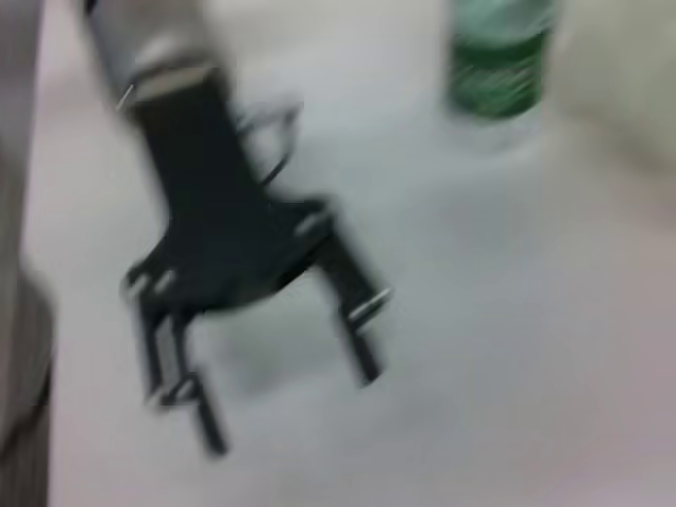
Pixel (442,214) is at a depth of 38.6 centimetres.
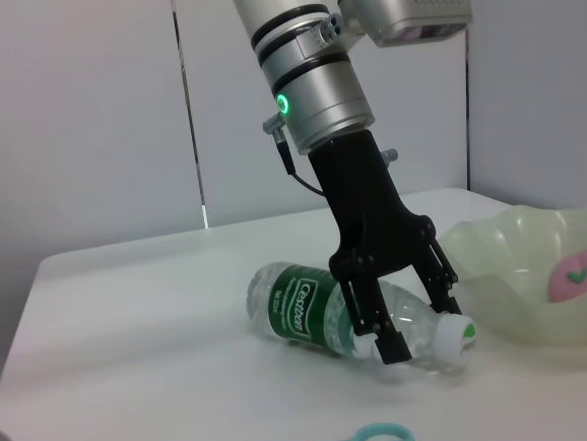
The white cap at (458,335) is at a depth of 39.8 centimetres.
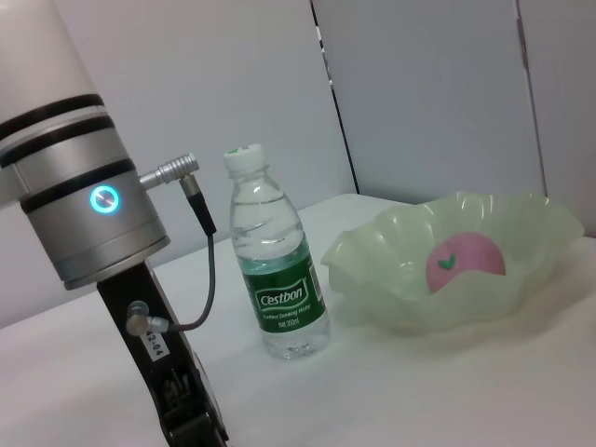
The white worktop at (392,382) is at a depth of 40.6 centimetres.
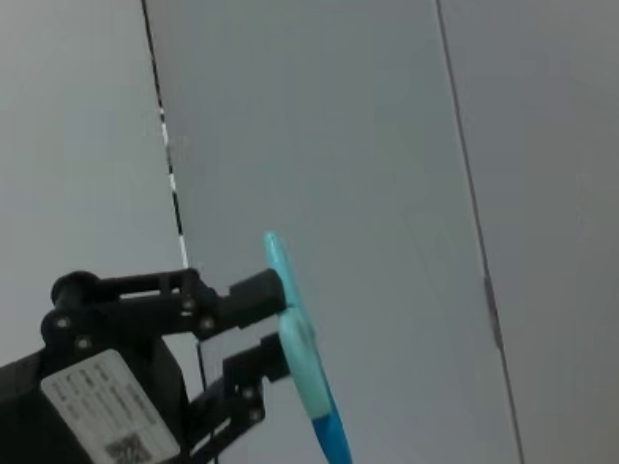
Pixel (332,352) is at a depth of 78.5 centimetres.
